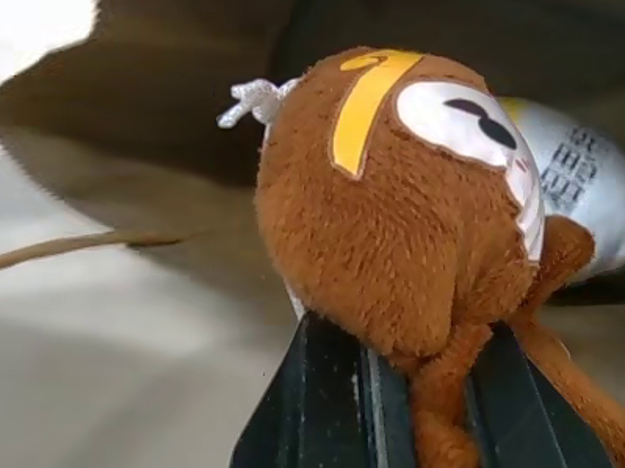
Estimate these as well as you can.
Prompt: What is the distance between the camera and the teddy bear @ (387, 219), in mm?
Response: 74

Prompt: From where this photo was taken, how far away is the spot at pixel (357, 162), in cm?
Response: 7.9

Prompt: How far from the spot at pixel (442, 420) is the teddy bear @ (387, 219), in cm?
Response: 2.4

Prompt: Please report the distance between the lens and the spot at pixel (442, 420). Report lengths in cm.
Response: 6.5

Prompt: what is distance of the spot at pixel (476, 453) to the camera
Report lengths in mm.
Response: 60

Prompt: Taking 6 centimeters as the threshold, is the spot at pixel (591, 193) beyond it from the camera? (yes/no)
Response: Yes.

